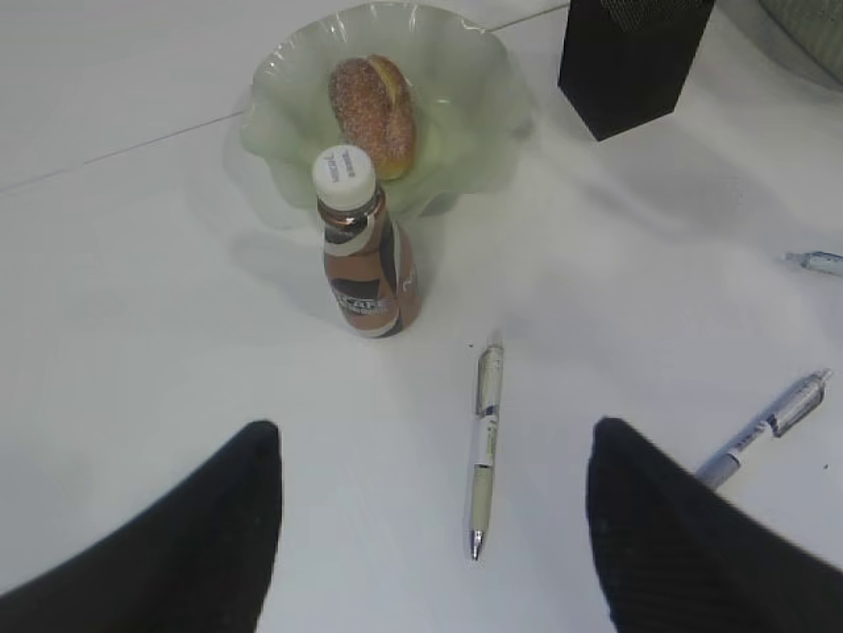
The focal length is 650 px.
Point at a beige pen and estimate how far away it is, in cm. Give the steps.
Position in the image: (485, 449)
Edge pixels: (476, 561), (492, 336)
Size in pixels = √((492 − 476)² + (561 − 336)²) = 226 px
Actual size ≈ 14.7 cm
Depth = focal length × actual size / size in pixels = 650 × 14.7 / 226 = 42.3 cm
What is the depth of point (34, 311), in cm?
49.5
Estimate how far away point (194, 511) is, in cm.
8.6
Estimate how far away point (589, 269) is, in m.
0.479
